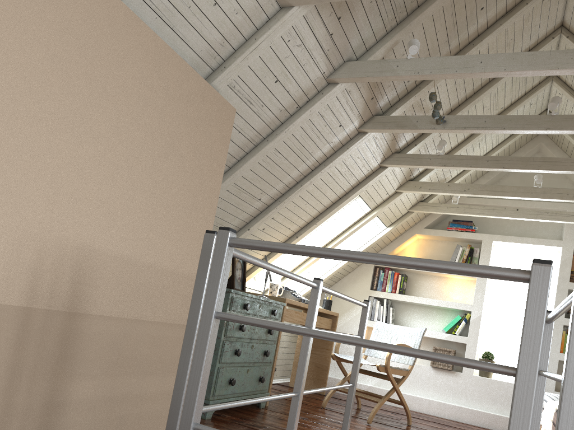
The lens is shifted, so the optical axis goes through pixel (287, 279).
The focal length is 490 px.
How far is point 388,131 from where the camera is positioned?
117 inches

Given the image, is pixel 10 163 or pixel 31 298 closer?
pixel 10 163

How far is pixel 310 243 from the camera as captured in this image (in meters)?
4.37

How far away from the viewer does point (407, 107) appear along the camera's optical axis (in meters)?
3.04

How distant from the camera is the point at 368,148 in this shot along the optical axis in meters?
3.31

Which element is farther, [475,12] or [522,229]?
[522,229]

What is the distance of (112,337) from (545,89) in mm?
3940

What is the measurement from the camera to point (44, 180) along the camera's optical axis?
140 cm

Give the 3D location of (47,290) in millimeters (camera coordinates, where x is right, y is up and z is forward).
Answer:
(-707, -33, 1458)

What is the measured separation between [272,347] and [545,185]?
3342mm

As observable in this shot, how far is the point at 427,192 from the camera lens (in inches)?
158

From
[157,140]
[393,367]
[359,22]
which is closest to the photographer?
[157,140]

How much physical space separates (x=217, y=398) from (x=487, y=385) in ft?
9.52

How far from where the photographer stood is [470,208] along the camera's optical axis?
4.44 m

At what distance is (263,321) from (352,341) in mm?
201

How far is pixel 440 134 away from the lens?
3687 mm

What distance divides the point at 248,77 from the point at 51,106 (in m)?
1.04

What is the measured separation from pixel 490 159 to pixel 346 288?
2.37 metres

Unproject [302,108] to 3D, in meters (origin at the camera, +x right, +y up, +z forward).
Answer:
(0.08, 0.89, 2.57)

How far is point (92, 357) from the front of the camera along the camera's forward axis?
165 centimetres

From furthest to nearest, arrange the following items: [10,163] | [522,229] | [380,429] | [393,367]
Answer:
[522,229] > [393,367] > [380,429] > [10,163]

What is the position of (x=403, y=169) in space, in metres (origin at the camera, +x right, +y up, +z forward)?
(0.92, 0.86, 3.86)
